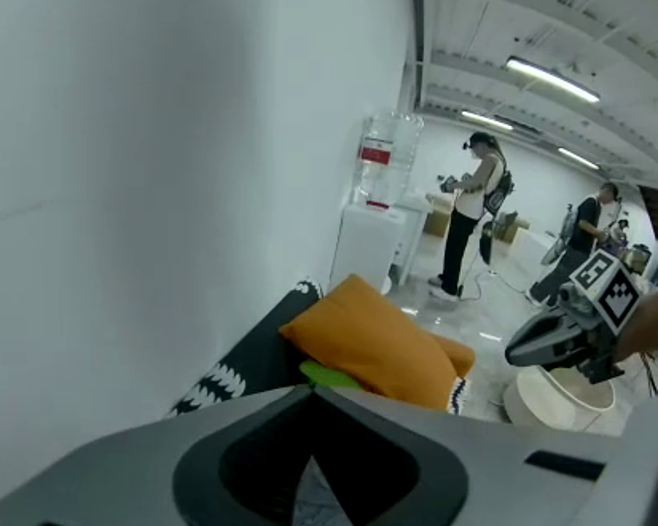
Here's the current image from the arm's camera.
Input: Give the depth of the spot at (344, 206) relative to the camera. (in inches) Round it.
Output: 42 inches.
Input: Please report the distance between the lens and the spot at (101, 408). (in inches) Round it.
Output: 7 inches.
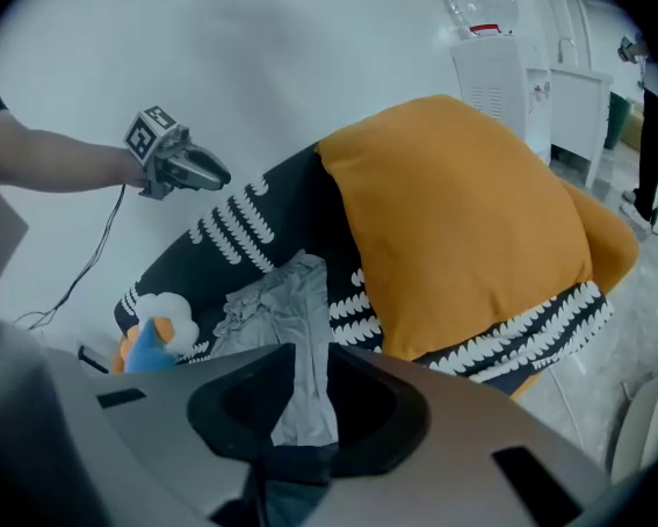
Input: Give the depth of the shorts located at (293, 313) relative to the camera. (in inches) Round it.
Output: 16 inches.
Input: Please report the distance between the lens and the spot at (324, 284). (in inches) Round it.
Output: 17 inches.
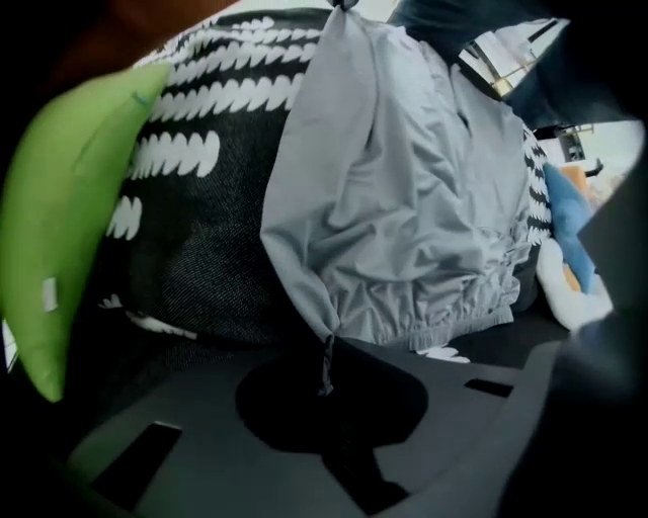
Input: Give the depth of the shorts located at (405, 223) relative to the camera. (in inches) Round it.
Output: 5 inches.
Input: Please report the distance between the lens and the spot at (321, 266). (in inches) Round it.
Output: 5 inches.
